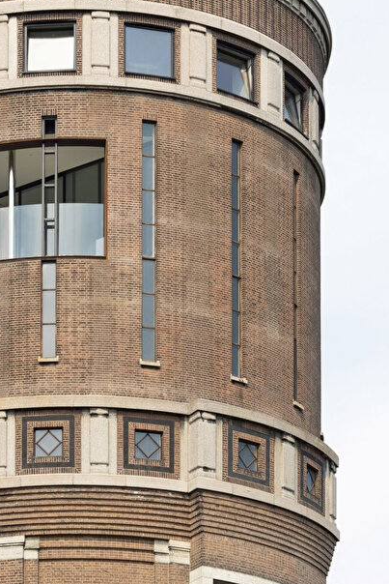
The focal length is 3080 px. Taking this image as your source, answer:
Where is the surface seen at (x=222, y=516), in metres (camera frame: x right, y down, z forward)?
(0.70, 5.62, 77.14)

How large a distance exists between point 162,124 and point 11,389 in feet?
26.3

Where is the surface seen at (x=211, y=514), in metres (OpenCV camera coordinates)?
(0.43, 5.55, 76.95)

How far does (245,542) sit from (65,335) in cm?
692

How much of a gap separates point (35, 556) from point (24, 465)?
7.44 feet

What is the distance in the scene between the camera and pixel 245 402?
78.9 m

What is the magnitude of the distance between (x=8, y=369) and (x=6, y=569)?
504 cm

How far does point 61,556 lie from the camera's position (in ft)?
250

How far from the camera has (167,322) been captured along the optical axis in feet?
256

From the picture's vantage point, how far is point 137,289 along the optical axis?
256 ft

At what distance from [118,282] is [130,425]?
3.69m

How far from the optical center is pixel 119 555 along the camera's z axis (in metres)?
76.5

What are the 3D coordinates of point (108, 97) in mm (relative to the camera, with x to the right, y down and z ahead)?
(-2199, -4978, 78985)

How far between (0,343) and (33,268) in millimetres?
2088

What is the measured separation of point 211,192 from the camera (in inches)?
3132

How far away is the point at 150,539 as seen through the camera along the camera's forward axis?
76736mm

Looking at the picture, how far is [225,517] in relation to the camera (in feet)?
253

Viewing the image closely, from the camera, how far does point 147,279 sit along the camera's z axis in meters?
78.3
